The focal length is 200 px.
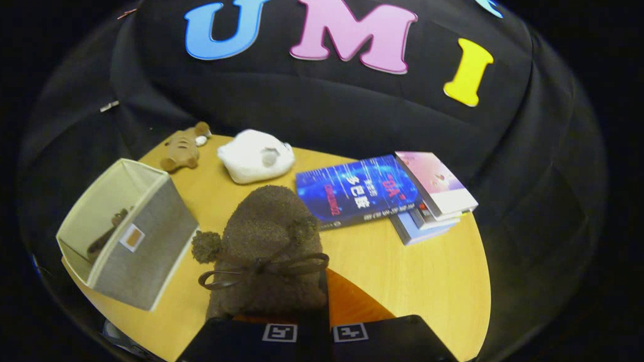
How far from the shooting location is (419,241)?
417 mm

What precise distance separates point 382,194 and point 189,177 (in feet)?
1.714

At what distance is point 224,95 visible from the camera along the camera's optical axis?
0.624 m

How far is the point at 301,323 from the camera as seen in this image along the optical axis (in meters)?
0.071

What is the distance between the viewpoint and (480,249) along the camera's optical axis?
401mm

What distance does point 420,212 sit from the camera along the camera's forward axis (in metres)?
0.409

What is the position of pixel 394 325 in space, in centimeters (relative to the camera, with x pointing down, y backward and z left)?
(6.7, -5.9, -3.0)

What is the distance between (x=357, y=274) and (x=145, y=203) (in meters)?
0.394

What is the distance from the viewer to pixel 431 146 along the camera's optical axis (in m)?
0.690

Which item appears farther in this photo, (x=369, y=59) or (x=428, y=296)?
(x=369, y=59)

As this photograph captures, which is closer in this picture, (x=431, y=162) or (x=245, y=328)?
(x=245, y=328)

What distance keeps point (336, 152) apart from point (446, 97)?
47.1 cm

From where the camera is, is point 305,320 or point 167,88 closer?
point 305,320

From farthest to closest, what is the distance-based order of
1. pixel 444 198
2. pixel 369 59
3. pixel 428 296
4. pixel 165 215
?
pixel 369 59, pixel 444 198, pixel 428 296, pixel 165 215

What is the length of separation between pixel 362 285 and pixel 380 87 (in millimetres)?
616

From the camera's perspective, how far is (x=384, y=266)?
1.198 feet

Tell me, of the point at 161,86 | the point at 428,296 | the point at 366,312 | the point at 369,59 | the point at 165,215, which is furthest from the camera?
the point at 161,86

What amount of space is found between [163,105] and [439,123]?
3.791 ft

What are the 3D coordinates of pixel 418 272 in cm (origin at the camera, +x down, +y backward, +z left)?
(21.8, -35.3, -20.4)

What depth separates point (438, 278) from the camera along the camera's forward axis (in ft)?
1.114

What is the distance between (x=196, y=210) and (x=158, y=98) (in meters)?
0.719

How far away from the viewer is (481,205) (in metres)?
0.735

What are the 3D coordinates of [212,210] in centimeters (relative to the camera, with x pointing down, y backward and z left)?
(7.8, -42.7, 25.7)
